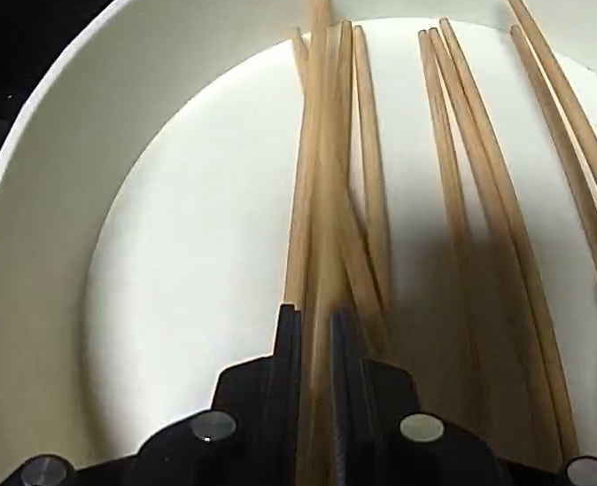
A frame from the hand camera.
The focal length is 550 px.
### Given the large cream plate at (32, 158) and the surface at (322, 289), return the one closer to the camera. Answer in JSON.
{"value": "large cream plate at (32, 158)"}

